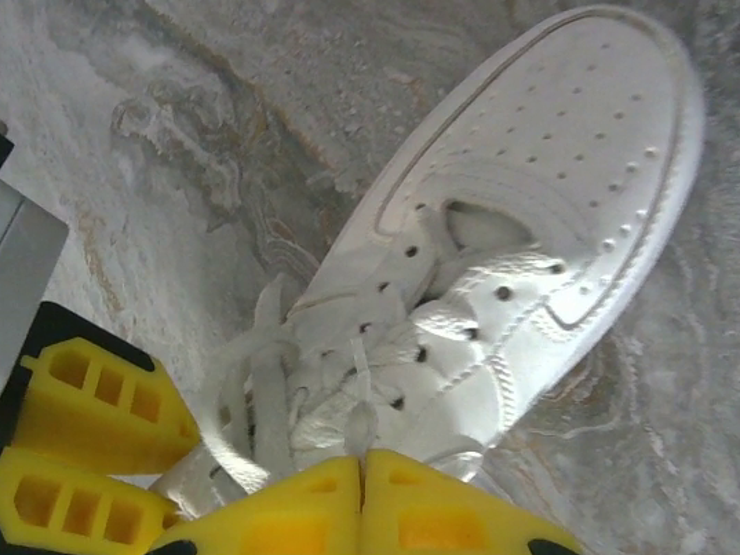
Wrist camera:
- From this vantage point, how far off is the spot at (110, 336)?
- It's roughly 15.9 centimetres from the lens.
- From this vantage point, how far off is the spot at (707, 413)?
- It's roughly 18.0 centimetres from the lens.
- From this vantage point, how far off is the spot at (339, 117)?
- It's roughly 24.2 centimetres from the lens.
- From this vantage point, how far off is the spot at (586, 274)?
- It's roughly 14.0 centimetres from the lens.
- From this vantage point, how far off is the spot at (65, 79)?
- It's roughly 31.3 centimetres from the lens.
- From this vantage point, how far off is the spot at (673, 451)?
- It's roughly 18.3 centimetres from the lens.
